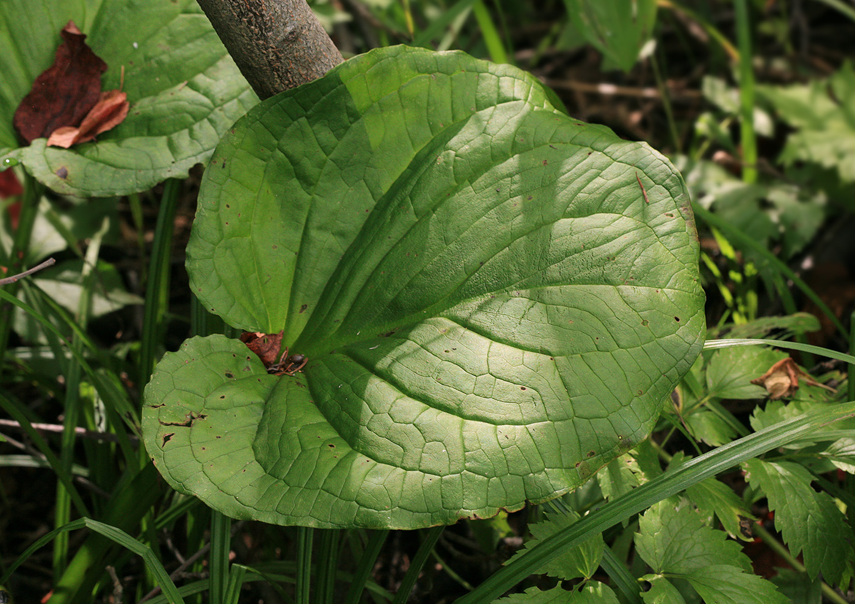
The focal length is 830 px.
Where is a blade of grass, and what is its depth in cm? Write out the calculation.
Pixel: (74, 402)
Edge pixels: (55, 576), (104, 220)
Size in the image = sqrt((104 - 55)^2 + (576 - 220)^2) = 359 px
Physical size ≈ 21.1 cm
Distance from the camera = focal length * physical size / size in the image = 830 * 21.1 / 359 = 48.8 cm
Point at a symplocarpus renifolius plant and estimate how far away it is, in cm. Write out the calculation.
Pixel: (425, 299)
Edge pixels: (143, 419), (686, 192)
Size in the image = sqrt((686 - 143)^2 + (419 - 192)^2) = 589 px
Physical size ≈ 29.1 cm
Distance from the camera = focal length * physical size / size in the image = 830 * 29.1 / 589 = 41.0 cm
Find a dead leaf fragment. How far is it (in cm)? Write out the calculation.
Pixel: (61, 89)
Edge pixels: (27, 142), (88, 46)
Size in the image = sqrt((88 - 27)^2 + (142 - 46)^2) = 114 px
Physical size ≈ 6.7 cm
Distance from the camera = focal length * physical size / size in the image = 830 * 6.7 / 114 = 48.8 cm
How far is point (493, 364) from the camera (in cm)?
39.5
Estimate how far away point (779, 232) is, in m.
0.642
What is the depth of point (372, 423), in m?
0.391
